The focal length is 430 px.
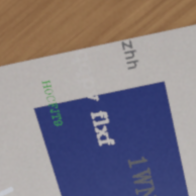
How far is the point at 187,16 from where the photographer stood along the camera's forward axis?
0.535 ft

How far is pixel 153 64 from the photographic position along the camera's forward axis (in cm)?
16.8

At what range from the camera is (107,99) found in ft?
0.571

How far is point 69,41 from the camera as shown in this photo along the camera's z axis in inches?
6.78
